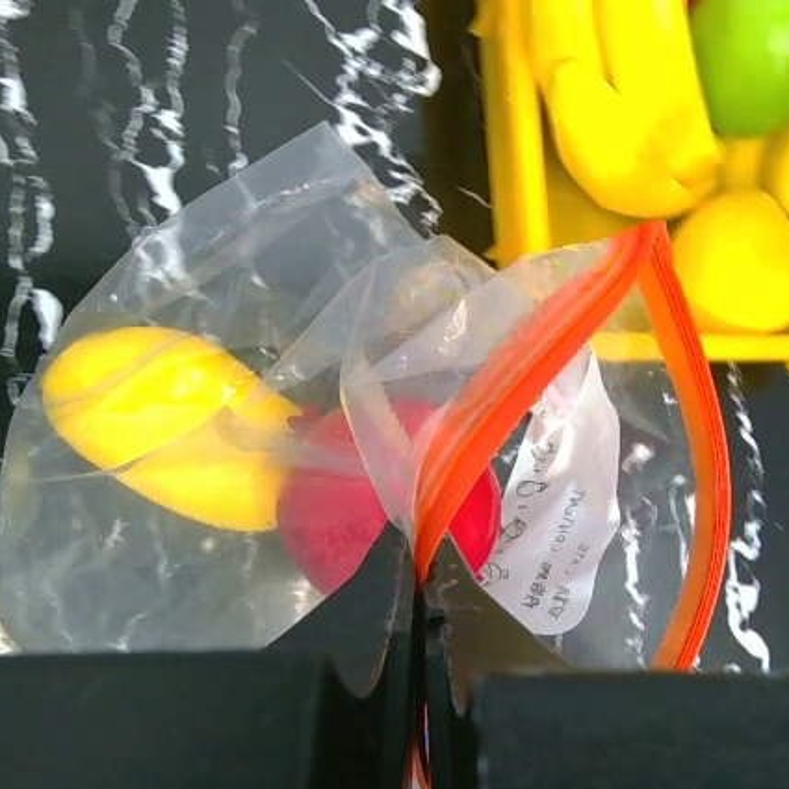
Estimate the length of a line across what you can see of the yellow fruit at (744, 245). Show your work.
Real size ≈ 7.5 cm
Edges: (724, 194), (777, 329)
Apparent size = √((777 − 724)² + (329 − 194)²) = 145 px
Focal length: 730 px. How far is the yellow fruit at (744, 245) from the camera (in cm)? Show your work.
Distance from the camera = focal length × real size / apparent size = 730 × 7.5 / 145 = 37.8 cm
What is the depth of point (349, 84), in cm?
37.0
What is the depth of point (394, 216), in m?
0.37
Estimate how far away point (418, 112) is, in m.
0.38
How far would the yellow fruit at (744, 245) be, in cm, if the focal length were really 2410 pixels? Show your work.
Distance from the camera = focal length × real size / apparent size = 2410 × 7.5 / 145 = 124.7 cm
